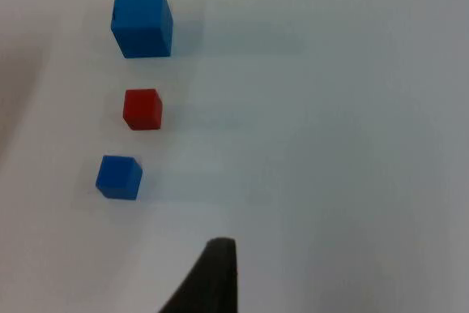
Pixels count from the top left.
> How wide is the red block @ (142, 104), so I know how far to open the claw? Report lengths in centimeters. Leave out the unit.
3.6
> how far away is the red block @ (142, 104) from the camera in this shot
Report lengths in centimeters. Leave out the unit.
46.9
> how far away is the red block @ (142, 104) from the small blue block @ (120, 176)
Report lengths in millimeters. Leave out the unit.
75
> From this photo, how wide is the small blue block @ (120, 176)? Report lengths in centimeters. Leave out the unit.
3.7
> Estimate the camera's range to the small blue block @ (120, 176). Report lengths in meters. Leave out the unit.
0.436
